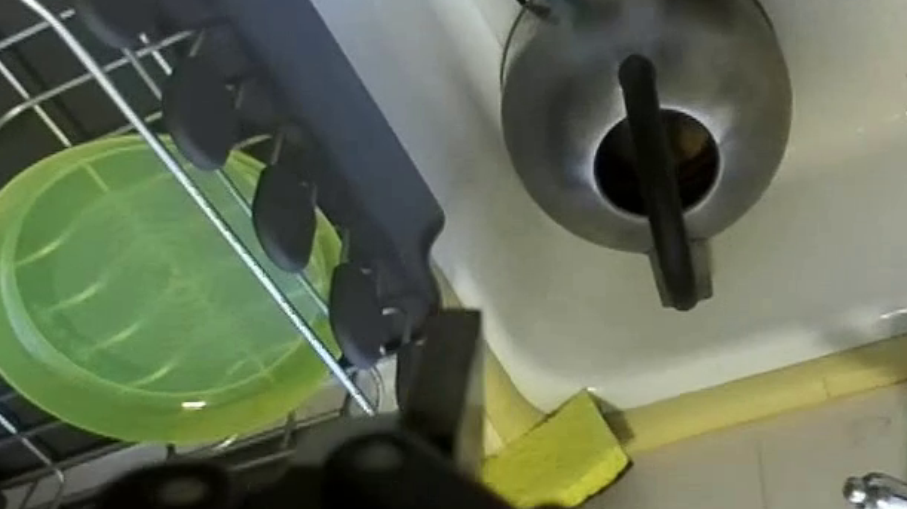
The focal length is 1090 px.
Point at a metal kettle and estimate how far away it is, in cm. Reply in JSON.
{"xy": [647, 71], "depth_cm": 59.4}
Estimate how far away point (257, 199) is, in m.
0.47
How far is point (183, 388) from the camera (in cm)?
60.1
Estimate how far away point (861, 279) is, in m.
0.71
